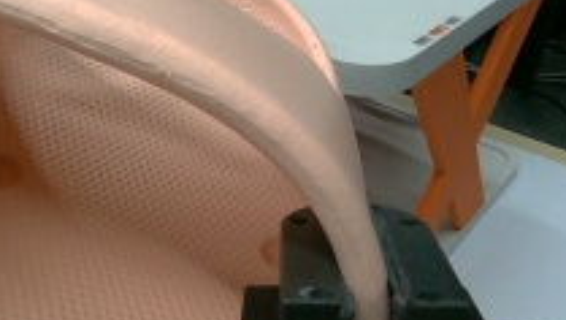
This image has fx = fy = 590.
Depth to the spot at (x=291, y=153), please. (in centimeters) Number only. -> 7.8
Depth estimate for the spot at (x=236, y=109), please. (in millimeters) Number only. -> 75
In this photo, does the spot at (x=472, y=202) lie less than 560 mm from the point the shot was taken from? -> Yes.
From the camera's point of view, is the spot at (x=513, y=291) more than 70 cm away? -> No.
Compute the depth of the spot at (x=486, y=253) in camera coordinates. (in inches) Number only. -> 15.2
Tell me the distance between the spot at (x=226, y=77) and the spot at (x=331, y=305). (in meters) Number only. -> 0.031
